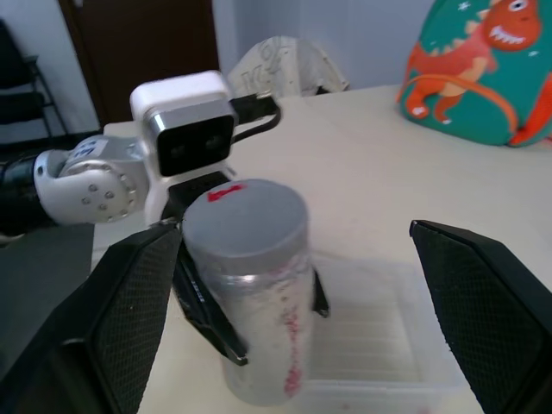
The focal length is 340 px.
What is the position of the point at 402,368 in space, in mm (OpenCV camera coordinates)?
(94, 114, 238)

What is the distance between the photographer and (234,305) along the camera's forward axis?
0.13m

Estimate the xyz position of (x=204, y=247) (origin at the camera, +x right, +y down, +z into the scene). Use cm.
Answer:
(-2.4, 1.5, 12.5)

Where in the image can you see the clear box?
(379, 331)

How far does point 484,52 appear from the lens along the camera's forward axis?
0.51 m

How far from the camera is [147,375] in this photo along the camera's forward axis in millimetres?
74

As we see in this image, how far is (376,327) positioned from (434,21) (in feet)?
1.75

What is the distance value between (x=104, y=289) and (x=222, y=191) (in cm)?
8.9

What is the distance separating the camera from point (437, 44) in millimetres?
558

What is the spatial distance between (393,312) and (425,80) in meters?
0.45

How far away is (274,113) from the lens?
22.4cm

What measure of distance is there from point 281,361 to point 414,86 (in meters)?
0.56

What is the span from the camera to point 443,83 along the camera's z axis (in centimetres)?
54.8

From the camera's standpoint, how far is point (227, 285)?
0.418 ft

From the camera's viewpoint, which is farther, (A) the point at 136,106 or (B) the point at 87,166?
(B) the point at 87,166

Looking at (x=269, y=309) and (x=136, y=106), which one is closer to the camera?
(x=269, y=309)

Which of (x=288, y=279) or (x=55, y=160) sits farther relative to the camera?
(x=55, y=160)

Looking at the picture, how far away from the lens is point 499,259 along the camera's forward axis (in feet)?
0.23
